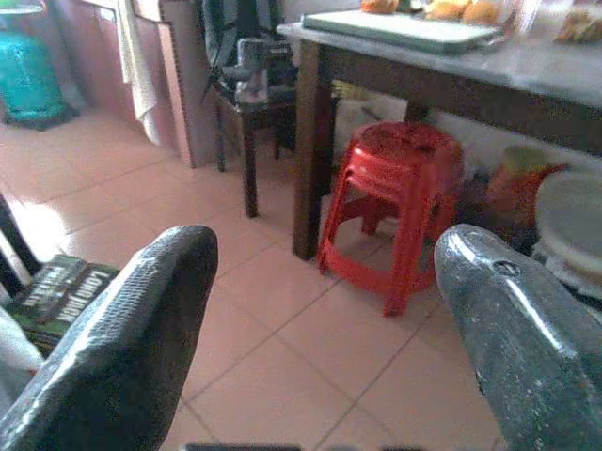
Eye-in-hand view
I'd like to know the width of the dark table leg at (x=314, y=93). (in cm) I'd estimate 8.7cm.
I want to know how far the dark table leg at (x=314, y=93) is from the camera. (in cm) It's 93.8cm away.
Kindly provide the distance between the red stool at (x=406, y=164) and the dark table leg at (x=314, y=93). (in cm) My estimate is 28.2cm.
